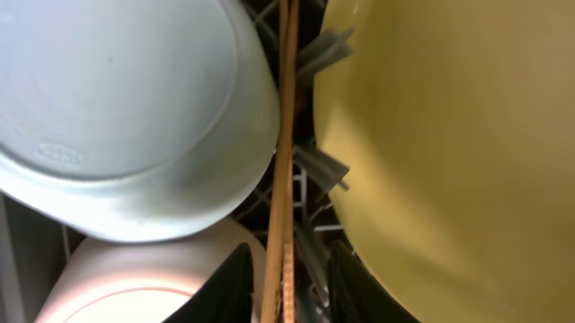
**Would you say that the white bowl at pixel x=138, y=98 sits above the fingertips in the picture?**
Yes.

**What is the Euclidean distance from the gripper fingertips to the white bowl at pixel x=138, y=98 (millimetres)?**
Measured from the fingertips, the white bowl at pixel x=138, y=98 is 71 mm away.

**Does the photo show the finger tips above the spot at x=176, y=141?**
No.

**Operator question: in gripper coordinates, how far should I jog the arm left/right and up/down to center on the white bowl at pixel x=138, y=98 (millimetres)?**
Aligning the claw with the white bowl at pixel x=138, y=98 in gripper coordinates takes 45 mm left and 51 mm up.

